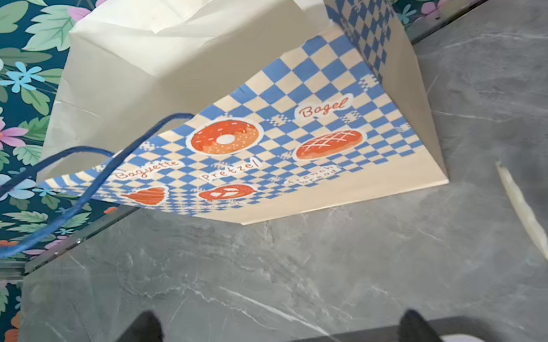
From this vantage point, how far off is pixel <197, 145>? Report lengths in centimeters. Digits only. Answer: 23.8
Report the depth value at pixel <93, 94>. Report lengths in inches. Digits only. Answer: 13.4
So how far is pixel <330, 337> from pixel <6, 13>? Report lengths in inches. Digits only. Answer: 17.9
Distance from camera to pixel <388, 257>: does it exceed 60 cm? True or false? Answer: False
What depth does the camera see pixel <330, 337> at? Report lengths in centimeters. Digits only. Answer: 42.5
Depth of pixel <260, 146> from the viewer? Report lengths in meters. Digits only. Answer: 0.252
